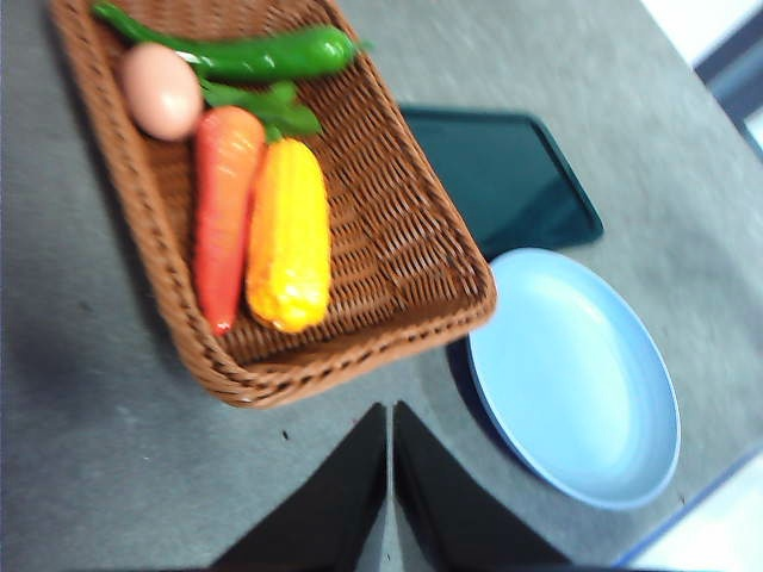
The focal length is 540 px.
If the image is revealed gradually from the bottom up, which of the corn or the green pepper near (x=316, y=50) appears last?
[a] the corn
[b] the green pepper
b

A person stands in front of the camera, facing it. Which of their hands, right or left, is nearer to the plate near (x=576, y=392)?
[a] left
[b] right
a

